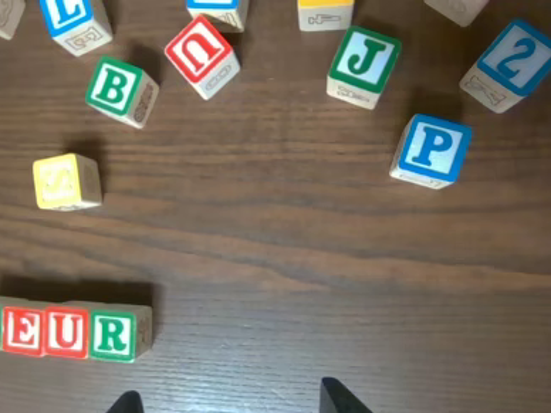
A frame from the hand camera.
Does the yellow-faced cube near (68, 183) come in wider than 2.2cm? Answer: Yes.
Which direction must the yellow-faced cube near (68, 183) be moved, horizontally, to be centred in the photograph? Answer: Right.
